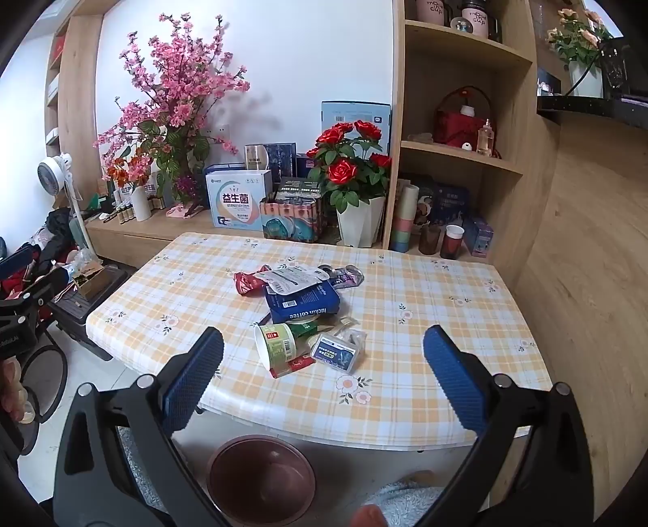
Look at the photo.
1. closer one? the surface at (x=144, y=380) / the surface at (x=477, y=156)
That's the surface at (x=144, y=380).
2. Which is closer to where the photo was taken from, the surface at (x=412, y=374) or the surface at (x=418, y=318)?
The surface at (x=412, y=374) is nearer.
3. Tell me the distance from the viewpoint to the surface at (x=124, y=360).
41 cm.
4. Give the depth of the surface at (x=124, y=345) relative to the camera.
42 cm or so.
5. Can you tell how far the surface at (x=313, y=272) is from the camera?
62 cm or so.
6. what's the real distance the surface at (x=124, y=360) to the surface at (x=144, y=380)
About 57 cm, straight-line.
